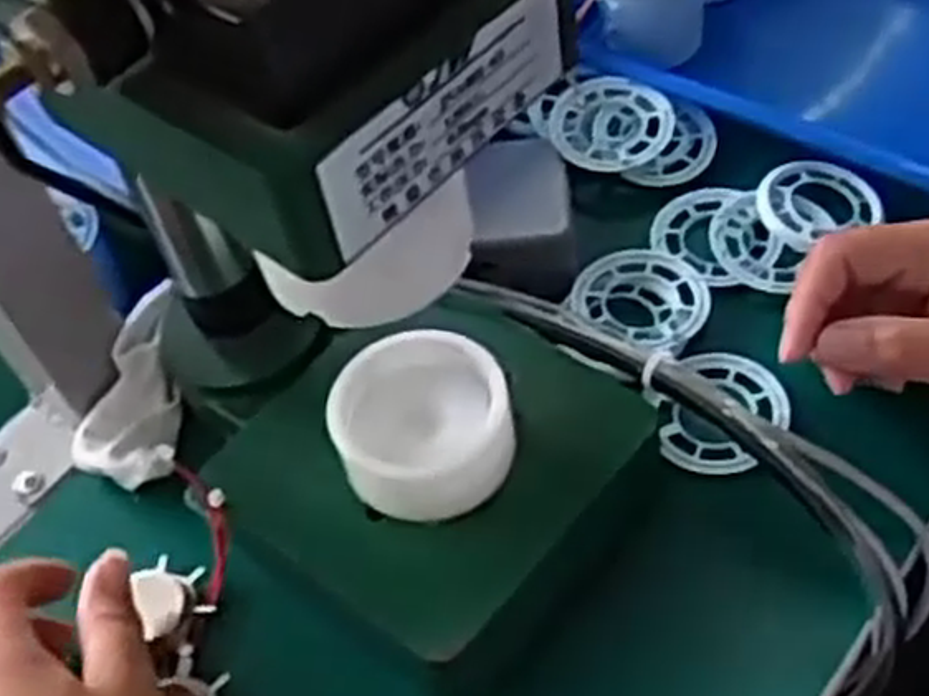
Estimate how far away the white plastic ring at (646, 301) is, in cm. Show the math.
Edges: (581, 270), (705, 325)
Physical size ≈ 5.7 cm
Size in the image = sqrt((705 - 581)^2 + (325 - 270)^2) = 136 px
Focal length ≈ 1230 px
Distance from the camera = focal length * physical size / size in the image = 1230 * 5.7 / 136 = 51.6 cm
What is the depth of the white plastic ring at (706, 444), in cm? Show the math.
Edges: (659, 415), (792, 415)
Physical size ≈ 5.3 cm
Size in the image = 792 - 659 = 133 px
Distance from the camera = focal length * physical size / size in the image = 1230 * 5.3 / 133 = 49.0 cm
